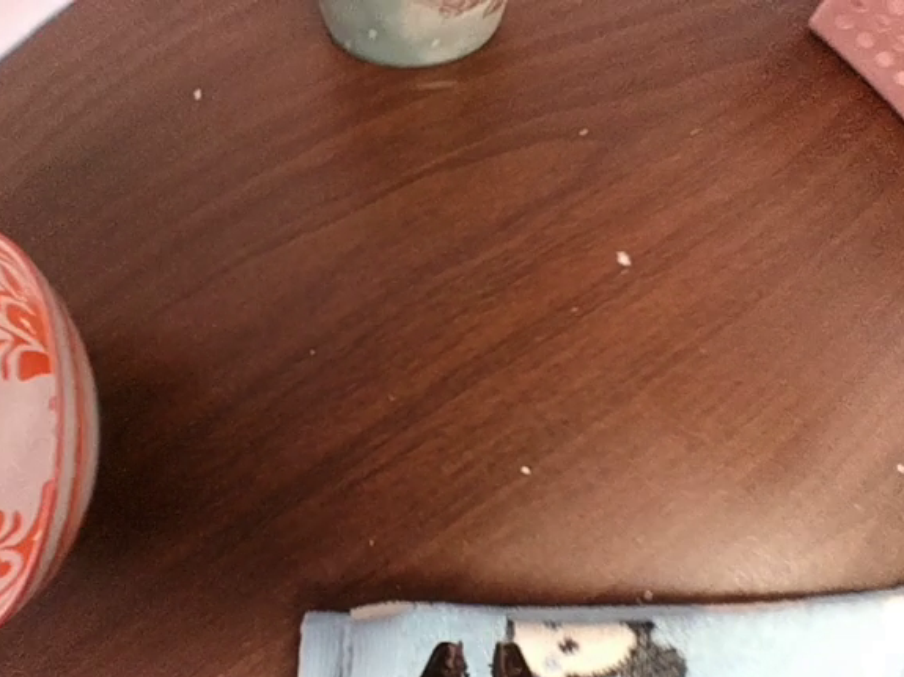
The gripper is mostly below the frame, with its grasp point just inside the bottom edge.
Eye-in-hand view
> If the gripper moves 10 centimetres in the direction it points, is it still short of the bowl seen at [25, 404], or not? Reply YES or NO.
NO.
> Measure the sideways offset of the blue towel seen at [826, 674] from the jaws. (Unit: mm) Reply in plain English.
The arm's lateral step to align the jaws with the blue towel seen at [826, 674] is 130 millimetres to the right.
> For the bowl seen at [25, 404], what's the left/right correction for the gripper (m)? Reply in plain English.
Lining my fingers up with the bowl seen at [25, 404] takes a sideways move of 0.15 metres to the left.
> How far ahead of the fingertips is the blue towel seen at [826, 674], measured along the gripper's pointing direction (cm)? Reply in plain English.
Projected onto the approach axis, the distance from the fingertips to the blue towel seen at [826, 674] comes to 3 centimetres.
